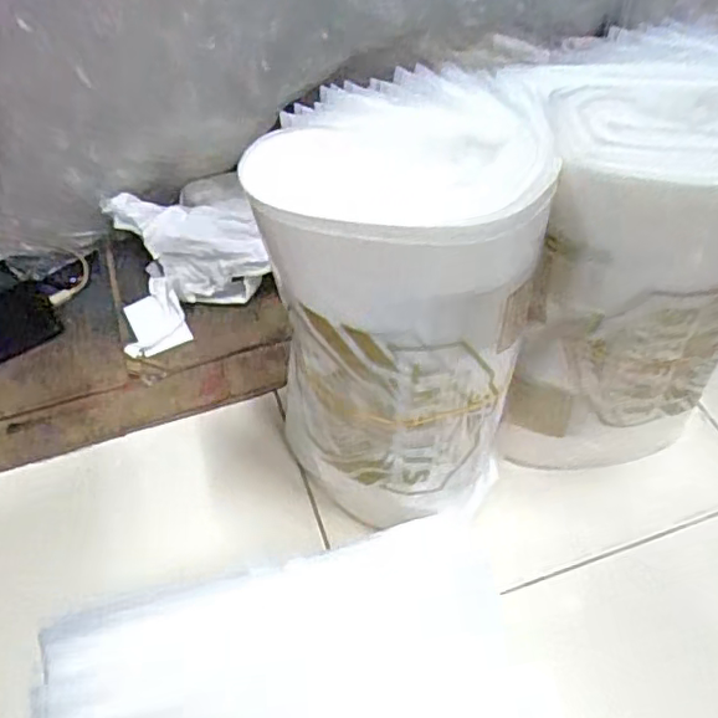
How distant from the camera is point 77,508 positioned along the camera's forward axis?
0.532 meters

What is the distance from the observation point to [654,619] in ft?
1.541

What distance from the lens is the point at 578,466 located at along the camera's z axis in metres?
0.504

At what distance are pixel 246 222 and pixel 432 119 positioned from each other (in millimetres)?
259

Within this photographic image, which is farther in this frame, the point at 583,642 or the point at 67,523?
the point at 67,523

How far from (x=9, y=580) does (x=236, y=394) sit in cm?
21.2

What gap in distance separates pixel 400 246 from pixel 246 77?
0.269m

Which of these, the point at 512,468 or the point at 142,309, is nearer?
the point at 512,468

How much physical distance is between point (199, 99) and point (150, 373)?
8.52 inches

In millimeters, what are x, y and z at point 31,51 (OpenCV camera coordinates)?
(-252, -237, 542)

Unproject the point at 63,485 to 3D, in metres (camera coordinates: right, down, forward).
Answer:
(-0.223, 0.095, 0.531)

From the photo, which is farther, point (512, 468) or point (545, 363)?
point (512, 468)

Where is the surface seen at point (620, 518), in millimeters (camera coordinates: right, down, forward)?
(180, 110, 486)

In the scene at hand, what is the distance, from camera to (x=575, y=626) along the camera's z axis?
0.466 metres

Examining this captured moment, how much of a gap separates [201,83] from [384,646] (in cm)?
40.0

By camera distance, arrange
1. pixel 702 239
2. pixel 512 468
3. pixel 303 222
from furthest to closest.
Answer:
pixel 512 468, pixel 702 239, pixel 303 222

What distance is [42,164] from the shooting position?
0.605 m

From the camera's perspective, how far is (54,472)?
0.531m

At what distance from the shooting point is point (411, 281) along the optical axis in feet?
1.074

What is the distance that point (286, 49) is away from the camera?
0.501 m

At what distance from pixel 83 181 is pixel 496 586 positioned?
0.470 metres

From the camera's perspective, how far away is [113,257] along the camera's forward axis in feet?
2.152

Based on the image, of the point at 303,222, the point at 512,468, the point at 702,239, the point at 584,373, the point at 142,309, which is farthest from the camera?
the point at 142,309
